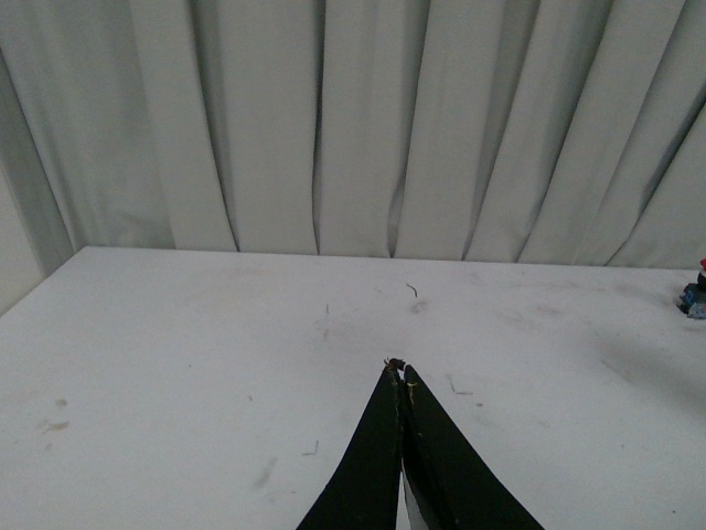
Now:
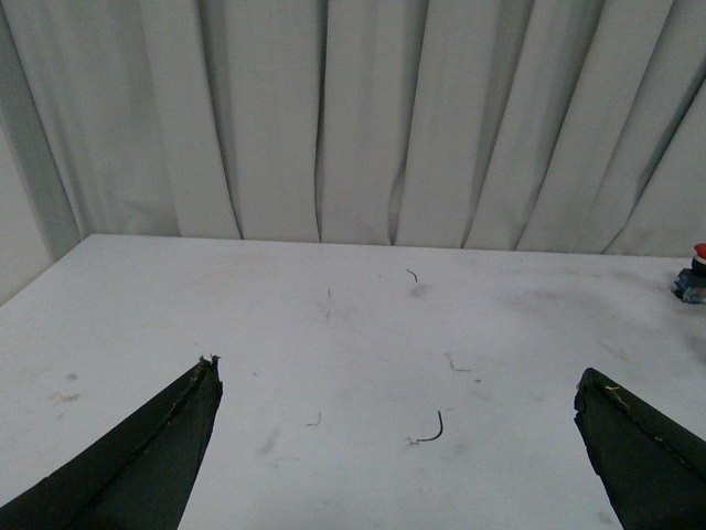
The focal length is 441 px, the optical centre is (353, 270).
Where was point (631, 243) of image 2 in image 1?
[635, 255]
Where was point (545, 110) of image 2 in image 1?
[549, 122]
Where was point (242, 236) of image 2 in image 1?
[238, 249]
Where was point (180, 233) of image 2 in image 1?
[175, 245]
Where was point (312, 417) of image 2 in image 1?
[310, 446]
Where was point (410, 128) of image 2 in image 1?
[410, 140]
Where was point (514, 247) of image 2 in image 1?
[516, 260]
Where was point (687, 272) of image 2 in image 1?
[693, 287]
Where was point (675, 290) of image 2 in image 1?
[681, 305]
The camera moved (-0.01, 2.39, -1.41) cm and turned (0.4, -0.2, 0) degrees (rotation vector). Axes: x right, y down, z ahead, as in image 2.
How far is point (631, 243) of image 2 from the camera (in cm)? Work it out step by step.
Match in image 1: (635, 255)
Lens distortion: small
Without the rotation = (635, 255) rotated by (-0.4, 0.2, 0) degrees = (637, 258)
Disparity in y = 258 − 243 = 15 px
Pixels from centre = 258 − 270 = -12 px
Depth = (focal length × move down − pixels from centre × move ahead) ÷ disparity = (441 × 2.39 − (-12) × (-1.41)) ÷ 15 = (1053.99 − 16.92) ÷ 15 = 1037.07 ÷ 15 = 69.1 cm
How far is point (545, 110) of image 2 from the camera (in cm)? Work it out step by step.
Match in image 1: (549, 122)
Lens distortion: small
Without the rotation = (549, 122) rotated by (-0.4, 0.2, 0) degrees = (550, 125)
Disparity in y = 125 − 110 = 15 px
Pixels from centre = 125 − 270 = -145 px
Depth = (focal length × move down − pixels from centre × move ahead) ÷ disparity = (441 × 2.39 − (-145) × (-1.41)) ÷ 15 = (1053.99 − 204.45) ÷ 15 = 849.54 ÷ 15 = 56.6 cm
